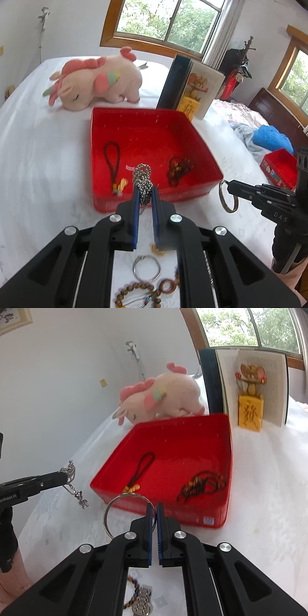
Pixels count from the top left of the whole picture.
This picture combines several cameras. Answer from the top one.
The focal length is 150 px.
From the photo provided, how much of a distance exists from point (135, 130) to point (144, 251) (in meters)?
0.300

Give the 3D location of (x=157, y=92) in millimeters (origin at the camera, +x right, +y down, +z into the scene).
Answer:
(16, -278, 615)

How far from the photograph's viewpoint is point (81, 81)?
0.309 meters

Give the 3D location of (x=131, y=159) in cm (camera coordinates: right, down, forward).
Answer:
(-5.0, 1.1, 32.4)

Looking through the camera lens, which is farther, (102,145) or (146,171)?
(102,145)

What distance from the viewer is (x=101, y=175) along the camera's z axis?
0.275 metres

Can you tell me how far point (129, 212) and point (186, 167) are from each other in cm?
28.6

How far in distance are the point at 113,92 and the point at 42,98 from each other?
0.900 ft

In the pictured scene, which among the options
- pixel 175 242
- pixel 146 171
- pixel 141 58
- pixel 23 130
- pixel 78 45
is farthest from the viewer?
pixel 141 58

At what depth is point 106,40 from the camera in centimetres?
124.6

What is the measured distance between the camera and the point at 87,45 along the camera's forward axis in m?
1.188

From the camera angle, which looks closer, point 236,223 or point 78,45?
point 236,223

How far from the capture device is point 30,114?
319 millimetres

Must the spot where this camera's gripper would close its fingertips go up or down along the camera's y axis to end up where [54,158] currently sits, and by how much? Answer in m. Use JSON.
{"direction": "up", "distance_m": 0.029}

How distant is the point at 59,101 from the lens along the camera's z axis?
1.286 feet

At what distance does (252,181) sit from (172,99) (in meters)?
0.375

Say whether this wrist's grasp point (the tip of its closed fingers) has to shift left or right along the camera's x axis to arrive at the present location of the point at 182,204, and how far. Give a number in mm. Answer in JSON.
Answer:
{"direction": "right", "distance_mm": 68}

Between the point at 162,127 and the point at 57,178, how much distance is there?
311 mm

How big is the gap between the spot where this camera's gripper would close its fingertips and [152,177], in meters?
0.178

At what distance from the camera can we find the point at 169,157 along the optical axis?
0.362 meters

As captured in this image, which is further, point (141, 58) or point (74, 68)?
point (141, 58)

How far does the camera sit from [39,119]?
0.316 meters

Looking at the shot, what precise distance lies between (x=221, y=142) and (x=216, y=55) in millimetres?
1963

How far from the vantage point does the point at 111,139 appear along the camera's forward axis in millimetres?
348

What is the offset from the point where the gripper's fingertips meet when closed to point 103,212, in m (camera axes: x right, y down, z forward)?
(-0.077, 0.062, 0.091)

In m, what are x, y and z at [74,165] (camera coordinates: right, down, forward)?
(-0.163, 0.024, 0.269)

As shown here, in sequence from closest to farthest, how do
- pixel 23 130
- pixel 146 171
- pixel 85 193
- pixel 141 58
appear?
pixel 146 171
pixel 85 193
pixel 23 130
pixel 141 58
